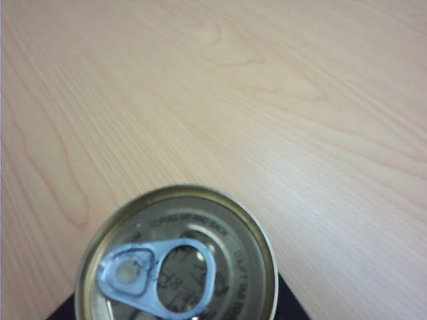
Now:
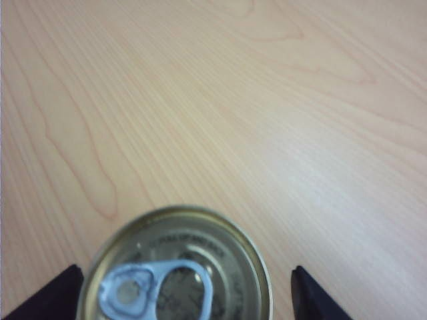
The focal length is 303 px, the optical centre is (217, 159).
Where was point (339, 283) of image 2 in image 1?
[293, 275]
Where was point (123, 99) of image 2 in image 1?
[97, 119]
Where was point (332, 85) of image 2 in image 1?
[289, 102]
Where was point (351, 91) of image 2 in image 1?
[306, 107]
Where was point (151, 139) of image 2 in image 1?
[123, 154]
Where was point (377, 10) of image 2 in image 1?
[331, 37]
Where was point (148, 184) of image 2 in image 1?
[118, 194]
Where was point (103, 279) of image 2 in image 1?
moved
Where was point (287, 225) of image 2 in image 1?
hidden
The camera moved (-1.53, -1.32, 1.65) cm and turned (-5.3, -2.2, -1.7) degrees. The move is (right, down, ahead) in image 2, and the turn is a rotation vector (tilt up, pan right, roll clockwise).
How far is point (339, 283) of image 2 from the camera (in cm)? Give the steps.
Match in image 1: (293, 275)
Lens distortion: small
Without the rotation = (293, 275) rotated by (5.3, 2.2, 1.7) degrees = (300, 247)
Shift in x = 300 - 339 = -39 px
Pixels from centre = 300 - 217 = 83 px
Depth = (focal length * move right - pixels from centre * move ahead) / shift = (303 * (-1.53) - 83 * 1.65) / (-39) = (-463.59 - 136.95) / (-39) = -600.54 / (-39) = 15.4 cm
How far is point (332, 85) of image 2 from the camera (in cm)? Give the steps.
Match in image 1: (289, 102)
Lens distortion: small
Without the rotation = (289, 102) rotated by (5.3, 2.2, 1.7) degrees = (305, 74)
Shift in x = 305 - 332 = -27 px
Pixels from centre = 305 - 217 = 88 px
Depth = (focal length * move right - pixels from centre * move ahead) / shift = (303 * (-1.53) - 88 * 1.65) / (-27) = (-463.59 - 145.2) / (-27) = -608.79 / (-27) = 22.5 cm
